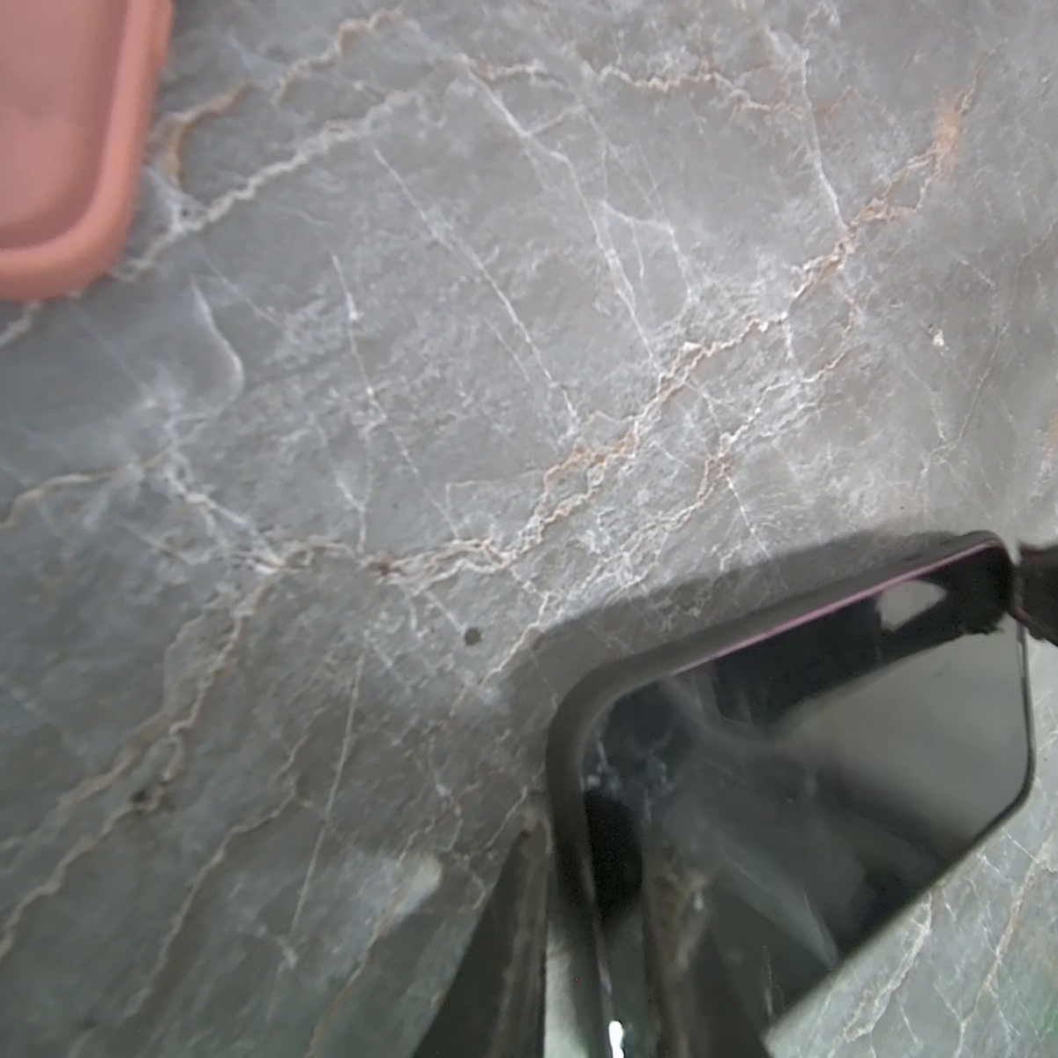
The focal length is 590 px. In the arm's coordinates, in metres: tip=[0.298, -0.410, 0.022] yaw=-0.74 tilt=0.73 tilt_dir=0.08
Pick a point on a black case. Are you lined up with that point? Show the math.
Black case: at (561, 761)
Spot straight below the gripper: (578, 852)
Offset right in the picture ≈ -0.002 m
Offset up in the picture ≈ 0.014 m
Picture right, in the arm's axes = (cos(yaw), sin(yaw)) = (cos(-0.74), sin(-0.74)) = (0.738, -0.674)
Picture up, in the arm's axes = (-sin(yaw), cos(yaw)) = (0.674, 0.738)
Move = offset right × picture right + offset up × picture up = -0.002 × (0.738, -0.674) + 0.014 × (0.674, 0.738) = (0.008, 0.012) m
Target = tip + move = (0.298, -0.410) + (0.008, 0.012) = (0.306, -0.398) m
Length of the move = √(0.008² + 0.012²) = 0.014 m
Lined up (within 0.02 m)? 0.014 < 0.02, so yes
